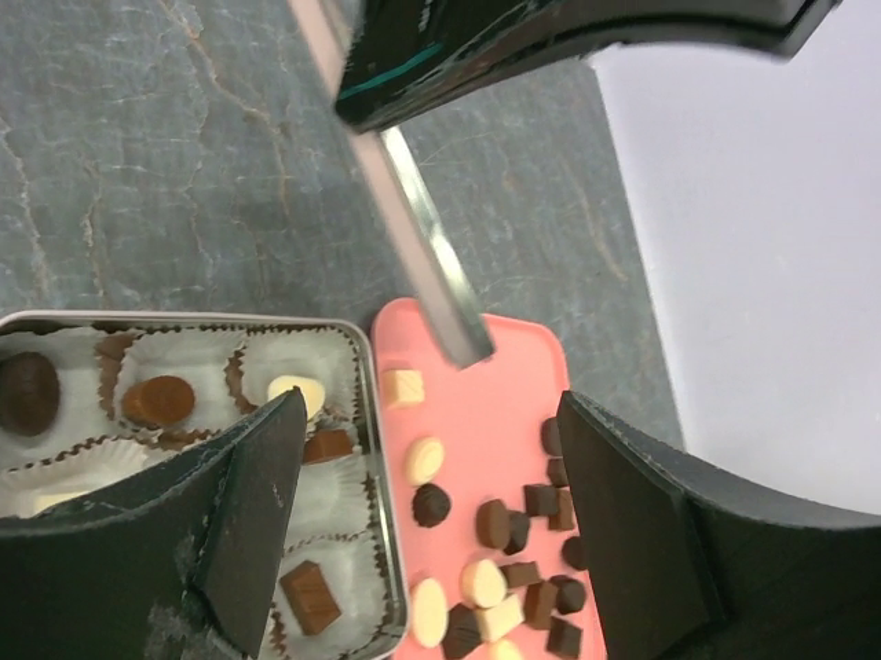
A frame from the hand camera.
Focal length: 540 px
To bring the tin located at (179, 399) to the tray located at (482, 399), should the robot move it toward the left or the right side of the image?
right

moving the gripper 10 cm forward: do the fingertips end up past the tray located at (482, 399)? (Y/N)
N

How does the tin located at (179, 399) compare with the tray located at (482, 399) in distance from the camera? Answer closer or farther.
closer

